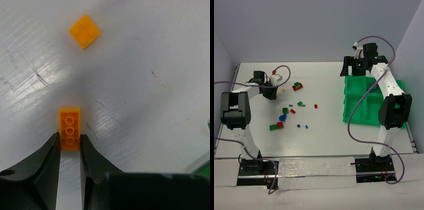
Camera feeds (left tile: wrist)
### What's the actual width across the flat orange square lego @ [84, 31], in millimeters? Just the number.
17

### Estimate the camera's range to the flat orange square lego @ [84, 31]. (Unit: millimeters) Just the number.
124

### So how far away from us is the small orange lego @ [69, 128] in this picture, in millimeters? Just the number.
140

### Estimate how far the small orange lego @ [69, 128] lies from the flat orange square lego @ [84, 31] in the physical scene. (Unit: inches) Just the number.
2.7

